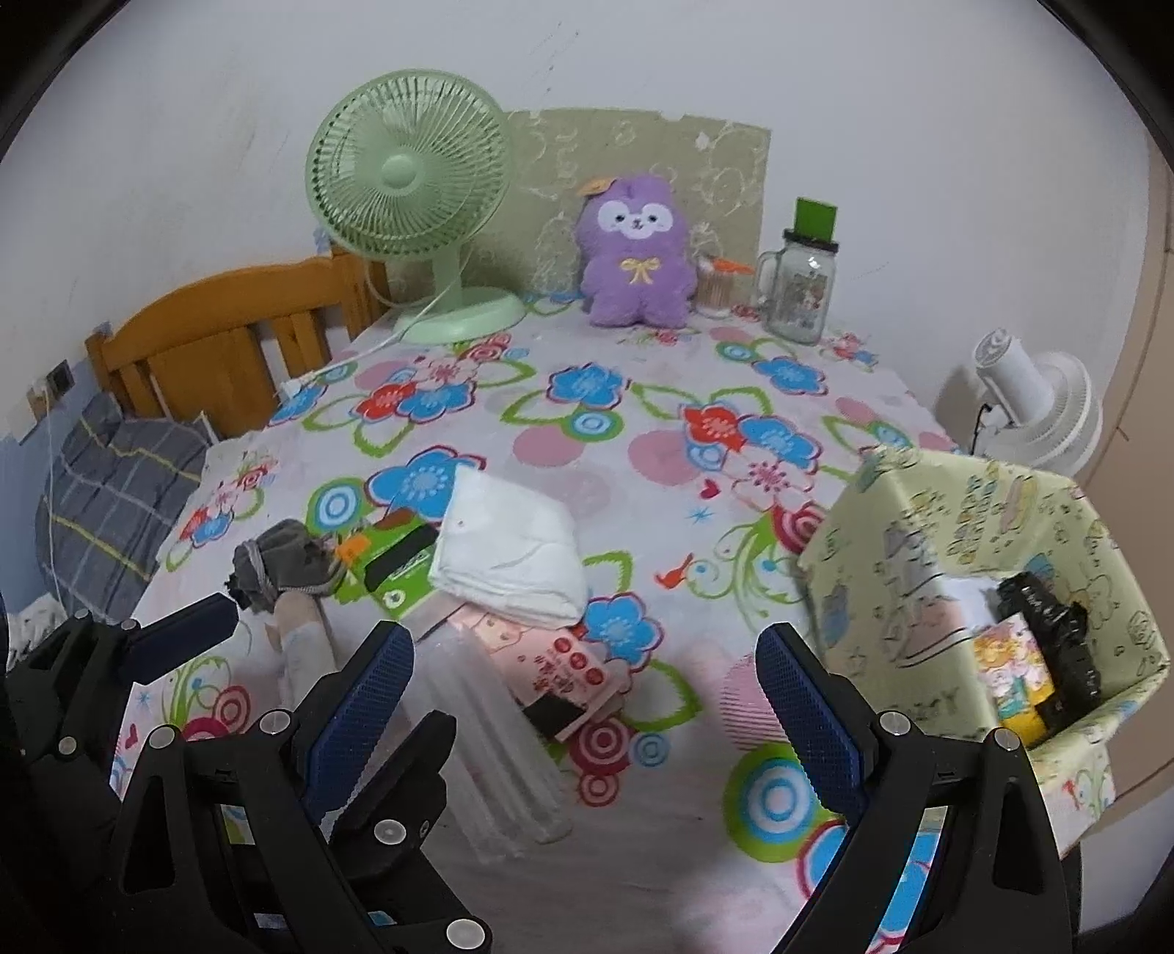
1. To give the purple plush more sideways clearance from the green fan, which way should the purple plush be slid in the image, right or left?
right
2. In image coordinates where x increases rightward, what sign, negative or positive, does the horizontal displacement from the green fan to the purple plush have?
positive
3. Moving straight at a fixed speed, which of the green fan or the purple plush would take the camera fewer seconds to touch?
the green fan
